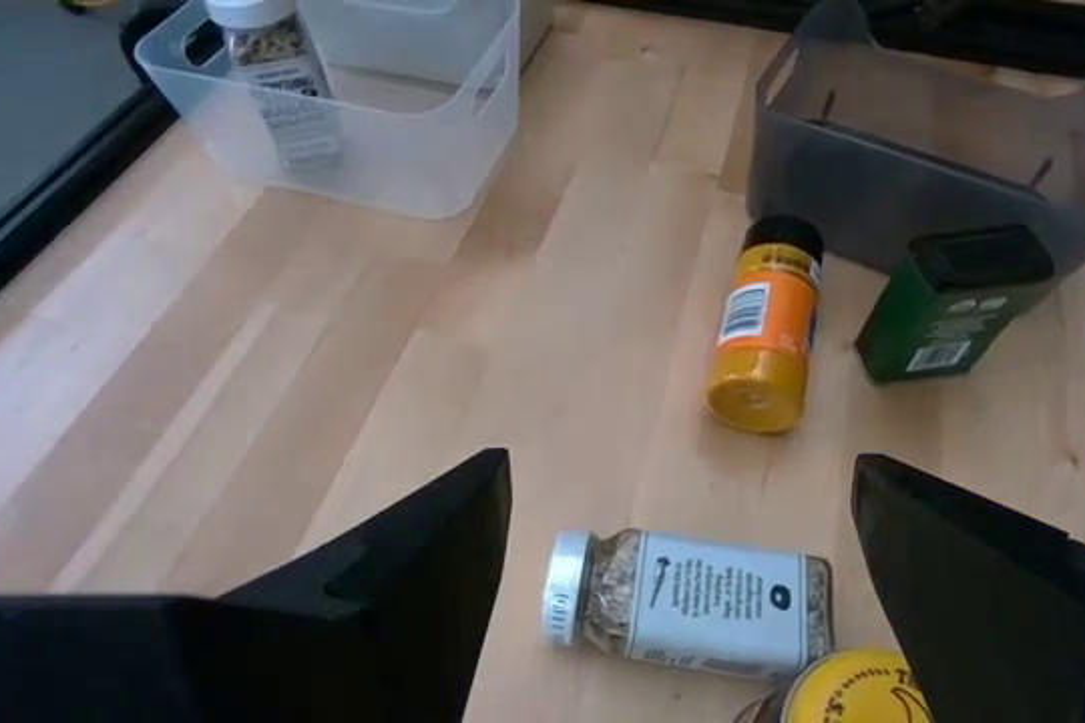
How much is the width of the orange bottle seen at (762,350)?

roughly 1.7 inches

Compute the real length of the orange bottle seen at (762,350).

Maybe 4.6 inches.

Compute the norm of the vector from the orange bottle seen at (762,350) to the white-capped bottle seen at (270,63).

Just about 12.7 inches.

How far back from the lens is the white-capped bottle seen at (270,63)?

Roughly 14.6 inches.

